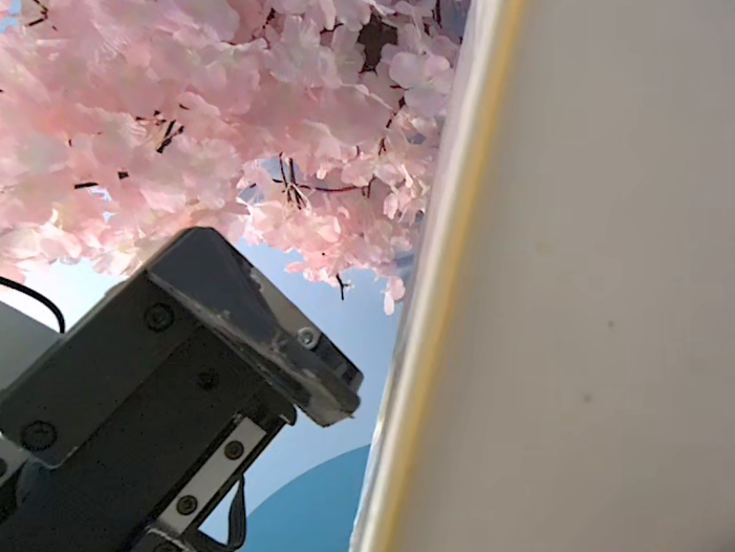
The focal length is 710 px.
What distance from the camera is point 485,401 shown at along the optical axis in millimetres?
84

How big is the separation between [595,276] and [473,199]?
1.6cm

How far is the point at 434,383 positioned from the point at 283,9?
471 millimetres

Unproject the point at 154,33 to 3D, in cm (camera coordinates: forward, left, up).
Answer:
(50.7, 11.3, 13.1)

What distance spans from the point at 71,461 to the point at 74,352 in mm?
27

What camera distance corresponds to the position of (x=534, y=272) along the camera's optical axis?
0.259 feet

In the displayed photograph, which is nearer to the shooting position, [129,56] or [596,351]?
[596,351]

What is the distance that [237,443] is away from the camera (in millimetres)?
238

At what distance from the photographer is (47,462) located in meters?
0.216

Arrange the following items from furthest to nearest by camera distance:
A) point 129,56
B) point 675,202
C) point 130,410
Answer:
1. point 129,56
2. point 130,410
3. point 675,202

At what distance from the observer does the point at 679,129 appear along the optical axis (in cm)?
7.1

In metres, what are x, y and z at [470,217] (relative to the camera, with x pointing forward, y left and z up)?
(0.079, -0.011, 0.006)

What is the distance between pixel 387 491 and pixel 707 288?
4.6 centimetres

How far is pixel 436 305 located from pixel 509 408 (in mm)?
15

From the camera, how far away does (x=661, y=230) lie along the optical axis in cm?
7.5

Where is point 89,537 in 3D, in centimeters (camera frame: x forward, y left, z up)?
(22.3, 7.1, -6.7)

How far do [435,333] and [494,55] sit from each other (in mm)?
29

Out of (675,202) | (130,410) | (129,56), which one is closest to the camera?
(675,202)

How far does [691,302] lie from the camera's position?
0.250ft

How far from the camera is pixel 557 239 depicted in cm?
7.7

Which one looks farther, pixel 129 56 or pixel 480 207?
pixel 129 56

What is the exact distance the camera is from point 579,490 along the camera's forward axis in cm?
8.5
